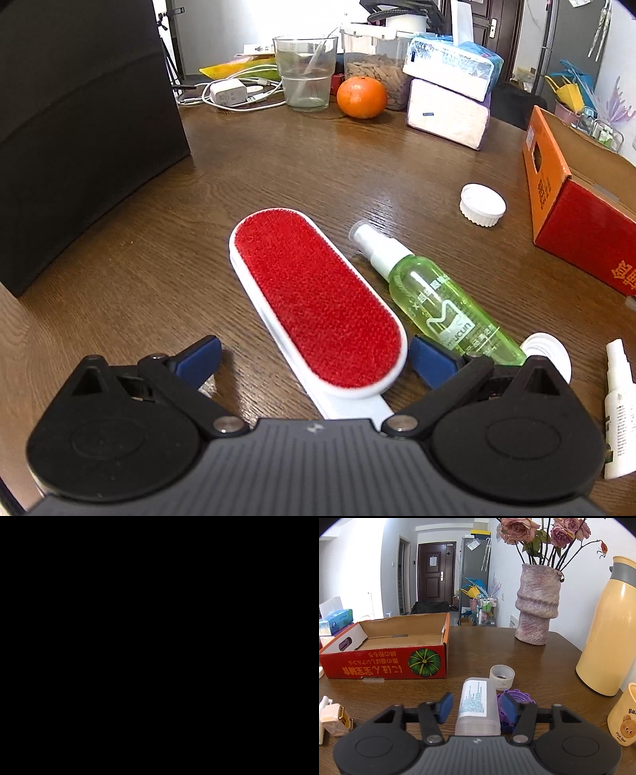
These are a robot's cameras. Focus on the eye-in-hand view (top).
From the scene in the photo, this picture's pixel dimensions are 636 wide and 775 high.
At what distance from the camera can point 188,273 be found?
191mm

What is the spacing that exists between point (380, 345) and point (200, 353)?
7.9 centimetres

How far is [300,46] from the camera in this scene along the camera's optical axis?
29.7 centimetres

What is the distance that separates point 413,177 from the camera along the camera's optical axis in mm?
262

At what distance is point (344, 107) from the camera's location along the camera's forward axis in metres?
0.34

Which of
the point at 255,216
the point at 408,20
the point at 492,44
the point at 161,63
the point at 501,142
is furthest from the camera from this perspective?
the point at 492,44

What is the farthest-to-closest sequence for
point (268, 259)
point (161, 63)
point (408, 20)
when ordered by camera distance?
1. point (408, 20)
2. point (161, 63)
3. point (268, 259)

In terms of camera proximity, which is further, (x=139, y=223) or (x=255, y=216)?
(x=139, y=223)

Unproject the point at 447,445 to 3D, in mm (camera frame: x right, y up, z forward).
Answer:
(27, -38, 49)

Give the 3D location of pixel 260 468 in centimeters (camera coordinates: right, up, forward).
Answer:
(-1.0, -3.8, 4.5)

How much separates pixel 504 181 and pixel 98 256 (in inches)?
15.81

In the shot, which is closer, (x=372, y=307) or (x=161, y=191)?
(x=372, y=307)

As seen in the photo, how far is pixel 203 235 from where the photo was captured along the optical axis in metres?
0.21

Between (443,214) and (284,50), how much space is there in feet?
0.93

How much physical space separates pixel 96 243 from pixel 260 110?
286mm

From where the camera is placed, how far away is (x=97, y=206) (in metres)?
0.23

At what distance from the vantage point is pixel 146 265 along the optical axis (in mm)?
197

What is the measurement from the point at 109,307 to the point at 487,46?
15.582 ft

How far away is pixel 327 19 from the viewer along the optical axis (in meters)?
1.97

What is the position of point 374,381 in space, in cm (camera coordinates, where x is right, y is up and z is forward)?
(2.5, -4.9, 11.8)

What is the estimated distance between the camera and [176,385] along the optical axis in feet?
0.24

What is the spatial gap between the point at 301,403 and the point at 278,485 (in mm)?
100
